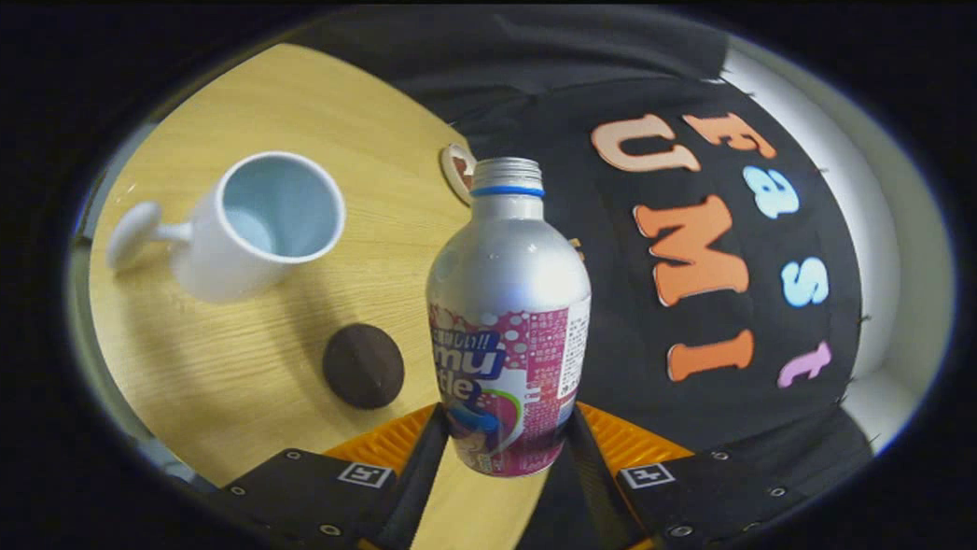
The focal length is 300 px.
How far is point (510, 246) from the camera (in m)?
0.101
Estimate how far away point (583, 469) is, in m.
0.099
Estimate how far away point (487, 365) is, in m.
0.104
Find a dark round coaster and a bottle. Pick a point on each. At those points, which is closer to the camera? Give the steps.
Dark round coaster: at (363, 365), depth ≈ 26.3 cm
Bottle: at (508, 328), depth ≈ 9.9 cm
Compare the depths: 9.9 < 26.3
Closer: bottle
